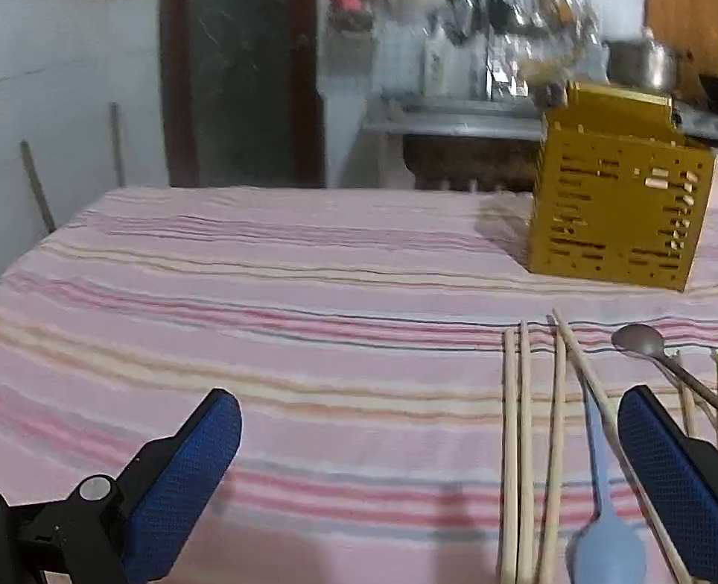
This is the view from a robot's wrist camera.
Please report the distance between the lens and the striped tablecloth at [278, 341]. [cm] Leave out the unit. 30.5
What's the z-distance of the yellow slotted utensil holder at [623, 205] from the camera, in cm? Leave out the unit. 32.9
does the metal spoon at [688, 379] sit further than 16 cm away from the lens yes
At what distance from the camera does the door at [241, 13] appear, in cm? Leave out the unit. 142.4
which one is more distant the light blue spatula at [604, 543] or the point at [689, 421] point at [689, 421]
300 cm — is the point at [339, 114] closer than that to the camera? yes
